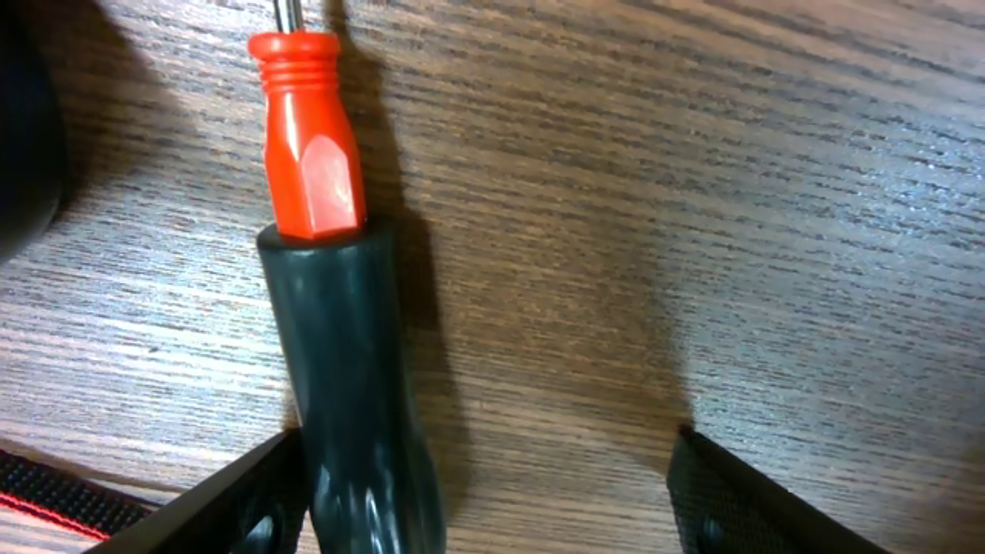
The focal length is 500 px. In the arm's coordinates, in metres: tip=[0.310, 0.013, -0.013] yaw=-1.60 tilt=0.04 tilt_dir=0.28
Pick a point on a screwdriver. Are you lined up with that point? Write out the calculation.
Screwdriver: at (347, 354)
Going straight down, the gripper lands at: (488, 448)
Offset right in the image ≈ -0.019 m
Offset up in the image ≈ 0.032 m
Image right, in the arm's axes = (cos(yaw), sin(yaw)) = (cos(-1.60), sin(-1.60)) = (-0.029, -1.000)
Image up, in the arm's axes = (-sin(yaw), cos(yaw)) = (1.000, -0.029)
Move = offset right * image right + offset up * image up = -0.019 * (-0.029, -1.000) + 0.032 * (1.000, -0.029) = (0.033, 0.018) m
Target = tip + move = (0.310, 0.013) + (0.033, 0.018) = (0.343, 0.031) m
Length of the move = sqrt(0.033^2 + 0.018^2) = 0.038 m
Lined up (within 0.02 m)? 0.038 >= 0.02, so no
